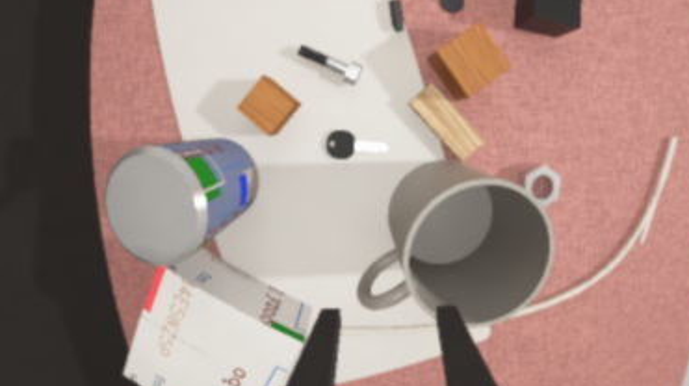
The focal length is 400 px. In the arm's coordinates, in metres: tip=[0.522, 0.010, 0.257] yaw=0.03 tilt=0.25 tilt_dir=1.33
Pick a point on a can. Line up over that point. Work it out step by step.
Can: pixel (179, 197)
Going straight down, the gripper lands at: (370, 204)
Gap right in the image ≈ -0.100 m
Gap up in the image ≈ 0.029 m
Image right, in the arm's axes = (cos(yaw), sin(yaw)) = (cos(0.03), sin(0.03)) = (1.000, 0.030)
Image up, in the arm's axes = (-sin(yaw), cos(yaw)) = (-0.030, 1.000)
Move = gap right × image right + gap up × image up = -0.100 × (1.000, 0.030) + 0.029 × (-0.030, 1.000) = (-0.101, 0.026) m
Goal = tip + move = (0.522, 0.010) + (-0.101, 0.026) = (0.421, 0.036) m
Length of the move = √((-0.101)² + 0.026²) = 0.104 m
Lined up before the move (within 0.02 m)? 0.104 ≥ 0.02, so no
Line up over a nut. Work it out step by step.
Nut: pixel (548, 182)
Going straight down, the gripper lands at: (370, 204)
Gap right in the image ≈ 0.149 m
Gap up in the image ≈ 0.011 m
Image right, in the arm's axes = (cos(yaw), sin(yaw)) = (cos(0.03), sin(0.03)) = (1.000, 0.030)
Image up, in the arm's axes = (-sin(yaw), cos(yaw)) = (-0.030, 1.000)
Move = gap right × image right + gap up × image up = 0.149 × (1.000, 0.030) + 0.011 × (-0.030, 1.000) = (0.149, 0.015) m
Goal = tip + move = (0.522, 0.010) + (0.149, 0.015) = (0.671, 0.025) m
Length of the move = √(0.149² + 0.015²) = 0.150 m
Lined up before the move (within 0.02 m)? 0.150 ≥ 0.02, so no
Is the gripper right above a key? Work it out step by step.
Key: pixel (348, 145)
Going straight down, the gripper lands at: (370, 204)
Gap right in the image ≈ -0.016 m
Gap up in the image ≈ 0.046 m
Image right, in the arm's axes = (cos(yaw), sin(yaw)) = (cos(0.03), sin(0.03)) = (1.000, 0.030)
Image up, in the arm's axes = (-sin(yaw), cos(yaw)) = (-0.030, 1.000)
Move = gap right × image right + gap up × image up = -0.016 × (1.000, 0.030) + 0.046 × (-0.030, 1.000) = (-0.017, 0.046) m
Goal = tip + move = (0.522, 0.010) + (-0.017, 0.046) = (0.505, 0.056) m
Length of the move = √((-0.017)² + 0.046²) = 0.049 m
Lined up (within 0.02 m)? 0.049 ≥ 0.02, so no
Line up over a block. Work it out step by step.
Block: pixel (446, 123)
Going straight down, the gripper lands at: (370, 204)
Gap right in the image ≈ 0.059 m
Gap up in the image ≈ 0.062 m
Image right, in the arm's axes = (cos(yaw), sin(yaw)) = (cos(0.03), sin(0.03)) = (1.000, 0.030)
Image up, in the arm's axes = (-sin(yaw), cos(yaw)) = (-0.030, 1.000)
Move = gap right × image right + gap up × image up = 0.059 × (1.000, 0.030) + 0.062 × (-0.030, 1.000) = (0.057, 0.064) m
Goal = tip + move = (0.522, 0.010) + (0.057, 0.064) = (0.579, 0.074) m
Length of the move = √(0.057² + 0.064²) = 0.086 m
Lined up before the move (within 0.02 m)? 0.086 ≥ 0.02, so no
